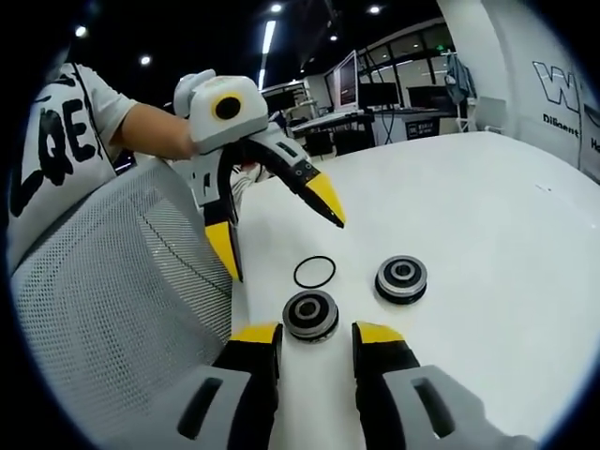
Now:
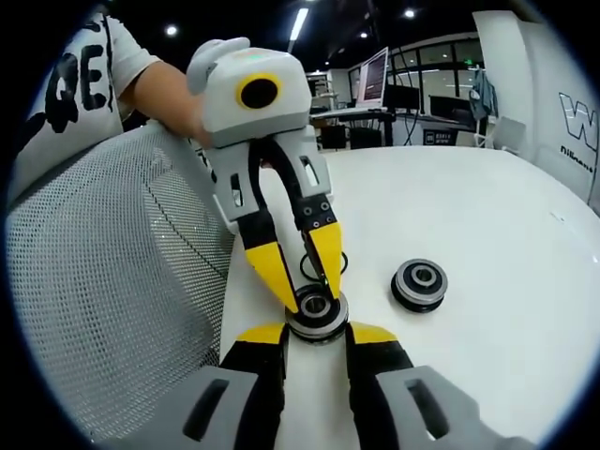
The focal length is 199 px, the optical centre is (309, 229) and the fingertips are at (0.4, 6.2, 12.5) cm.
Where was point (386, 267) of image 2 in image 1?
[370, 266]
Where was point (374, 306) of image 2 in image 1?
[361, 303]
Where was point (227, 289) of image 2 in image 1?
[232, 306]
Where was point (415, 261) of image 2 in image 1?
[394, 258]
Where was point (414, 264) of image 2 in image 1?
[393, 262]
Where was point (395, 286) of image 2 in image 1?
[378, 283]
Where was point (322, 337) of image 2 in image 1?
[315, 336]
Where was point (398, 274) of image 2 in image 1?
[380, 272]
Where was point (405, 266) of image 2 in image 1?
[385, 265]
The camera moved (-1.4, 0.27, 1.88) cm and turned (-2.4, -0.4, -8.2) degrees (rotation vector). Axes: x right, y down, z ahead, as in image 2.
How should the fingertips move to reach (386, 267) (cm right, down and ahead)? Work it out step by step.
Same point in image 1: (370, 266)
Lens distortion: too large to triangulate
Depth ≈ 16.4 cm
Right of the camera ≈ 6.8 cm
Down from the camera ≈ 3.4 cm
From the fingertips = (right, down, depth) - fingertips = (6.8, 3.4, 16.4) - (0.4, 6.2, 12.5) = (6.4, -2.8, 3.9) cm
Would the fingertips close on that exact spot? no
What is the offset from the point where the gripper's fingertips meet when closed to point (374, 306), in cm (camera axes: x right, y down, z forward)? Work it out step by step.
Same point in image 1: (361, 303)
Lens distortion: too large to triangulate
Depth ≈ 13.5 cm
Right of the camera ≈ 4.8 cm
Down from the camera ≈ 5.7 cm
From the fingertips = (right, down, depth) - fingertips = (4.8, 5.7, 13.5) - (0.4, 6.2, 12.5) = (4.4, -0.5, 1.0) cm
Would the fingertips close on that exact spot? maybe
